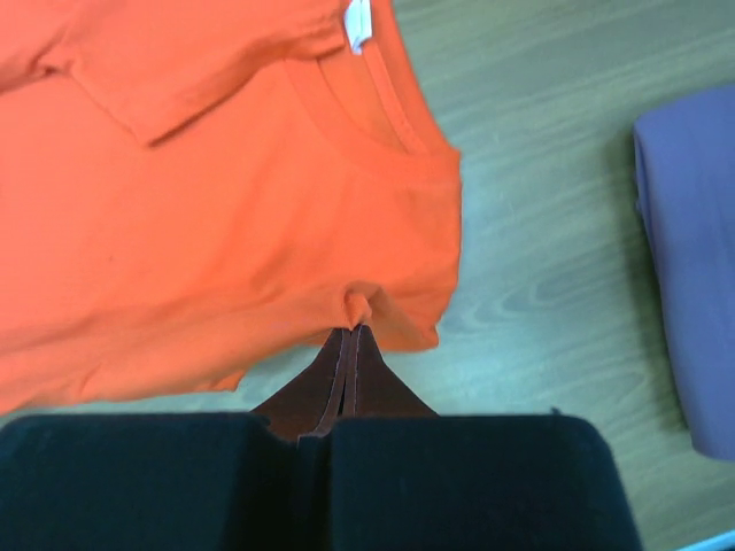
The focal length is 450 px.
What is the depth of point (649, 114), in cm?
27.5
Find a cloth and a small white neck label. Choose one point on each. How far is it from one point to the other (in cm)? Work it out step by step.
Cloth: at (685, 138), depth ≈ 26.8 cm
Small white neck label: at (358, 17), depth ≈ 28.6 cm
Gap across the image ≈ 21.3 cm
Depth gap = 28.6 - 26.8 = 1.8 cm
Total distance = √(gap across the image² + depth gap²) = √(21.3² + 1.8²) = 21.4 cm
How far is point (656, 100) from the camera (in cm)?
30.1
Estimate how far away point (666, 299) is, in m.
0.272
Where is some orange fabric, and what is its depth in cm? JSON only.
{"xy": [167, 263], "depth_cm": 29.3}
